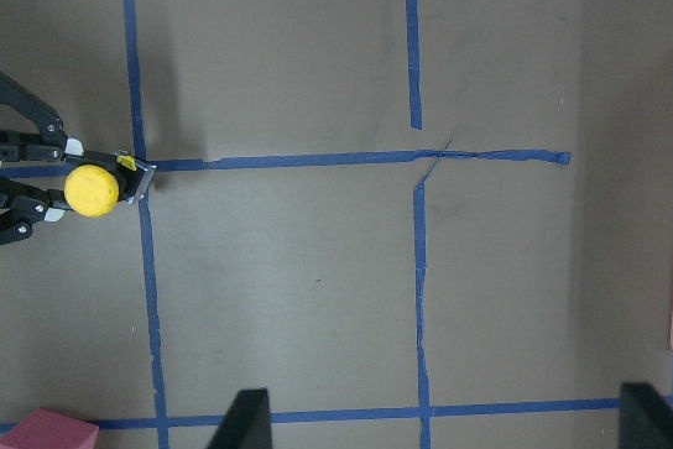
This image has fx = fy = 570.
[request] Does the end effector need a leftward or rightward shift to align with the yellow cap @ (92, 187)?
[reply] Left
[request] Given the gripper's current pointing direction, how far ahead of the fingertips is the yellow cap @ (92, 187), in cm?
[reply] ~25.8 centimetres
[request] In the wrist cam view, is the yellow cap @ (92, 187) up or down from where the gripper points, and by how much, in cm?
[reply] 3.5 centimetres up
